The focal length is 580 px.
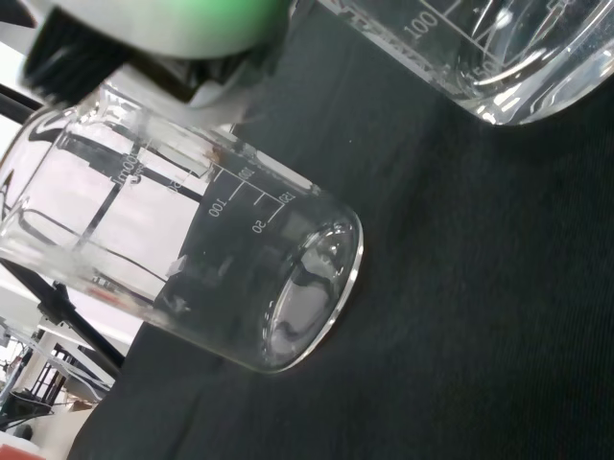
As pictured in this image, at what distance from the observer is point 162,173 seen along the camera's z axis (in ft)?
0.530

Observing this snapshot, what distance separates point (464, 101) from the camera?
0.482 feet

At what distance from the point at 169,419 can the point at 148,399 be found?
0.194ft

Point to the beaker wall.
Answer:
(192, 259)

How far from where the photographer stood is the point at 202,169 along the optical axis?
16.9cm

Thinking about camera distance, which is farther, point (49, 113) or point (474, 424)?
point (49, 113)

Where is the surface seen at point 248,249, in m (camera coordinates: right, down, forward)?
(-0.018, 0.006, 0.174)

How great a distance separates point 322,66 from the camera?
37.3 cm

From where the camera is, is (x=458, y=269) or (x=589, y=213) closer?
(x=589, y=213)

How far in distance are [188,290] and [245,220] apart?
2.6cm

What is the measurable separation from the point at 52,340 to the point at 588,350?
2409 millimetres

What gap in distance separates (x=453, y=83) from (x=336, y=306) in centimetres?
7.2

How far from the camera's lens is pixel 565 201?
0.115 metres

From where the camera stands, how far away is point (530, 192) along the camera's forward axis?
0.126 m

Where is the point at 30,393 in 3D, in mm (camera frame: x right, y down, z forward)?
(-1157, 678, 2451)

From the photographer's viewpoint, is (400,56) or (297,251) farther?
(297,251)

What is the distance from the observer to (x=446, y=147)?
0.171m

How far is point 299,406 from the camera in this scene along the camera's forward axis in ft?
0.544
